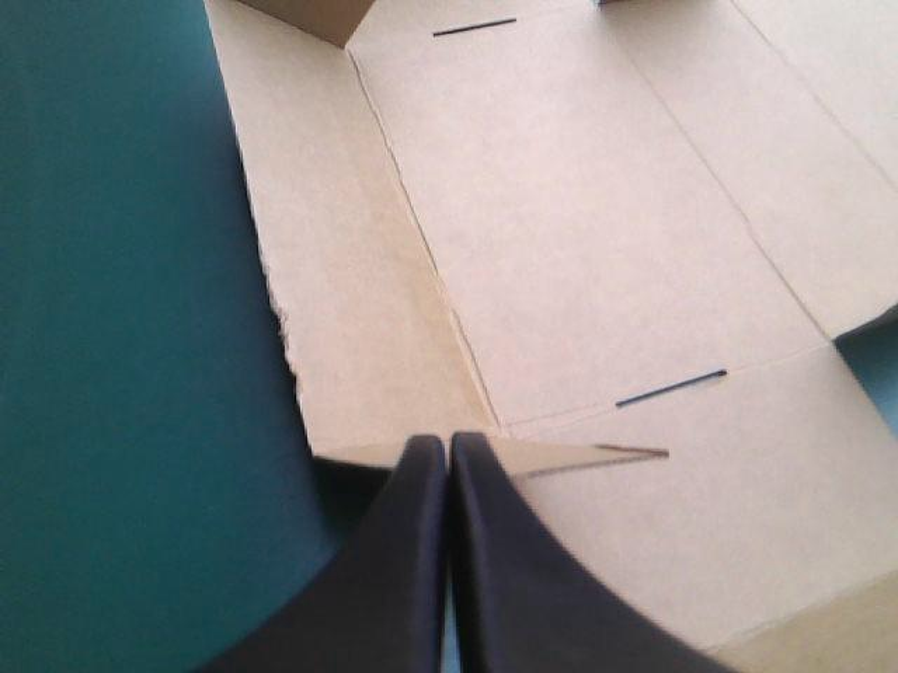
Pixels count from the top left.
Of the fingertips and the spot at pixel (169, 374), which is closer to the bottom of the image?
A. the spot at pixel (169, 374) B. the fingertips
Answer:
B.
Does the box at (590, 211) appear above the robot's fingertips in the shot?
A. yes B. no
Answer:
A.
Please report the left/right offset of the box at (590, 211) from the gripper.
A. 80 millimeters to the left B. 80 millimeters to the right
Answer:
B.
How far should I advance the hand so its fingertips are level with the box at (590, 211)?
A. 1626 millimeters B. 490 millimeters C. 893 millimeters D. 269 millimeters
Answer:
D.
